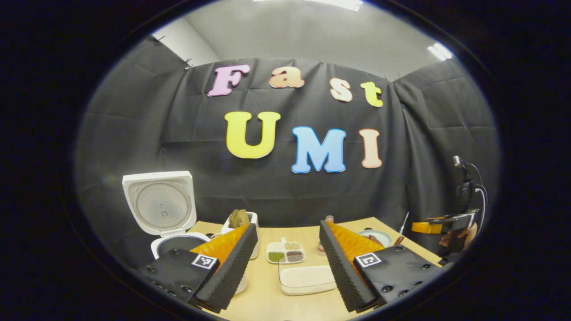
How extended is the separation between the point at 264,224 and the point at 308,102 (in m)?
1.00

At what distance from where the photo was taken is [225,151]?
84.5 centimetres

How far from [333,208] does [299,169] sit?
399 millimetres

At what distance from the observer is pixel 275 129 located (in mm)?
878

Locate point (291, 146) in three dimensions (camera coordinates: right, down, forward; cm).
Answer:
(2.3, -12.2, 89.4)

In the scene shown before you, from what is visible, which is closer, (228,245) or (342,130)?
(228,245)

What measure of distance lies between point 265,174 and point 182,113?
2.712 feet

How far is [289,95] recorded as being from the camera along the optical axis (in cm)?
88.0

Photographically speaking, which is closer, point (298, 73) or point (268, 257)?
point (268, 257)

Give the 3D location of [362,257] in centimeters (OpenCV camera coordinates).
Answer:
(4.8, 6.9, 6.2)

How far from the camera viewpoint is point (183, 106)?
78.6 cm

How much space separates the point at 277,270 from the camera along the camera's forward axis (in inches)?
16.49

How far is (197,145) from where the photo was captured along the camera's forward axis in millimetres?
814

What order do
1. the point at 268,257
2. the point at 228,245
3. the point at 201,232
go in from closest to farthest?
the point at 228,245
the point at 268,257
the point at 201,232

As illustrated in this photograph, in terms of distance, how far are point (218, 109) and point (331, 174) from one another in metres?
0.92

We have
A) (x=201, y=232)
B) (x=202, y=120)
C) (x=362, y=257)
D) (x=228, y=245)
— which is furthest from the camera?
(x=202, y=120)

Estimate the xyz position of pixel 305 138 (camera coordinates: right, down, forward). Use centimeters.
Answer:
(11.5, -18.1, 88.9)

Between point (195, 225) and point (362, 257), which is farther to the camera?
point (195, 225)

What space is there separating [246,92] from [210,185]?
759mm

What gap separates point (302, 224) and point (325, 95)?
3.466 feet

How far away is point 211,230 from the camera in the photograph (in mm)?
710

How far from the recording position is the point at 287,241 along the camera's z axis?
2.161 ft

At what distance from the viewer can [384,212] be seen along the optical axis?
834 millimetres
